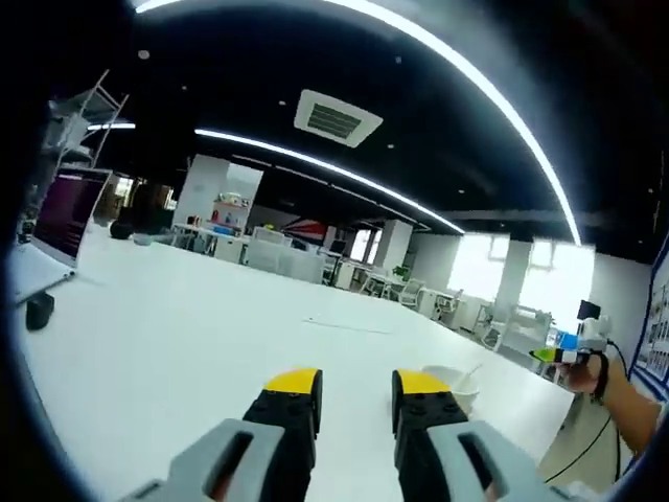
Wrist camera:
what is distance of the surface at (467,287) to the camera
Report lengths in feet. around 17.1 feet
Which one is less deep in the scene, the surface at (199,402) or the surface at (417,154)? the surface at (199,402)
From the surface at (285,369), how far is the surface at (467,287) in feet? around 19.2 feet
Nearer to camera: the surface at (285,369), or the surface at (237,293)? the surface at (285,369)
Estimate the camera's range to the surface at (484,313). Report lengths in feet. around 14.6 feet
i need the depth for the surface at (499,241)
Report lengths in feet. around 14.9 feet
